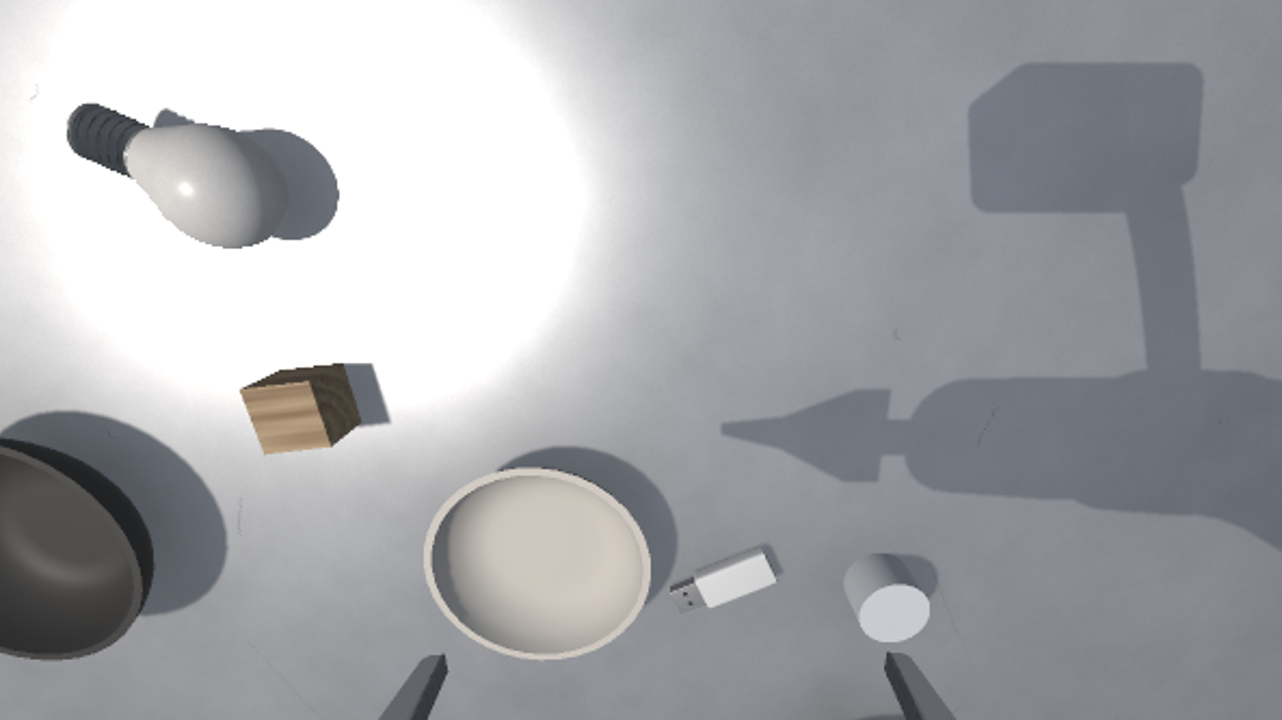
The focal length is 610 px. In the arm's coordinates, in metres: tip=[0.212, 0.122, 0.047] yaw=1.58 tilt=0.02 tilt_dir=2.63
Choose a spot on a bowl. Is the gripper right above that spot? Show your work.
Bowl: at (537, 563)
Where the gripper would land: (662, 422)
Gap right in the image ≈ -0.052 m
Gap up in the image ≈ -0.061 m
Image right, in the arm's axes = (cos(yaw), sin(yaw)) = (cos(1.58), sin(1.58)) = (-0.009, 1.000)
Image up, in the arm's axes = (-sin(yaw), cos(yaw)) = (-1.000, -0.009)
Move = gap right * image right + gap up * image up = -0.052 * (-0.009, 1.000) + (-0.061) * (-1.000, -0.009) = (0.061, -0.051) m
Goal = tip + move = (0.212, 0.122) + (0.061, -0.051) = (0.273, 0.071) m
Distance to move = sqrt(0.061^2 + (-0.051)^2) = 0.080 m
Lined up (within 0.02 m)? 0.080 >= 0.02, so no
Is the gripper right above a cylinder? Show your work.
Cylinder: at (885, 597)
Where the gripper would land: (662, 422)
Gap right in the image ≈ 0.086 m
Gap up in the image ≈ -0.066 m
Image right, in the arm's axes = (cos(yaw), sin(yaw)) = (cos(1.58), sin(1.58)) = (-0.009, 1.000)
Image up, in the arm's axes = (-sin(yaw), cos(yaw)) = (-1.000, -0.009)
Move = gap right * image right + gap up * image up = 0.086 * (-0.009, 1.000) + (-0.066) * (-1.000, -0.009) = (0.065, 0.087) m
Goal = tip + move = (0.212, 0.122) + (0.065, 0.087) = (0.277, 0.209) m
Distance to move = sqrt(0.065^2 + 0.087^2) = 0.109 m
Lined up (within 0.02 m)? 0.109 >= 0.02, so no
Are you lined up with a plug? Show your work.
Plug: at (725, 580)
Where the gripper would land: (662, 422)
Gap right in the image ≈ 0.025 m
Gap up in the image ≈ -0.067 m
Image right, in the arm's axes = (cos(yaw), sin(yaw)) = (cos(1.58), sin(1.58)) = (-0.009, 1.000)
Image up, in the arm's axes = (-sin(yaw), cos(yaw)) = (-1.000, -0.009)
Move = gap right * image right + gap up * image up = 0.025 * (-0.009, 1.000) + (-0.067) * (-1.000, -0.009) = (0.067, 0.026) m
Goal = tip + move = (0.212, 0.122) + (0.067, 0.026) = (0.279, 0.148) m
Distance to move = sqrt(0.067^2 + 0.026^2) = 0.072 m
Lined up (within 0.02 m)? 0.072 >= 0.02, so no
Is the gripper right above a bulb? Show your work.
Bulb: at (189, 174)
Where the gripper would land: (662, 422)
Gap right in the image ≈ -0.130 m
Gap up in the image ≈ 0.088 m
Image right, in the arm's axes = (cos(yaw), sin(yaw)) = (cos(1.58), sin(1.58)) = (-0.009, 1.000)
Image up, in the arm's axes = (-sin(yaw), cos(yaw)) = (-1.000, -0.009)
Move = gap right * image right + gap up * image up = -0.130 * (-0.009, 1.000) + 0.088 * (-1.000, -0.009) = (-0.087, -0.131) m
Goal = tip + move = (0.212, 0.122) + (-0.087, -0.131) = (0.125, -0.009) m
Distance to move = sqrt((-0.087)^2 + (-0.131)^2) = 0.157 m
Lined up (within 0.02 m)? 0.157 >= 0.02, so no
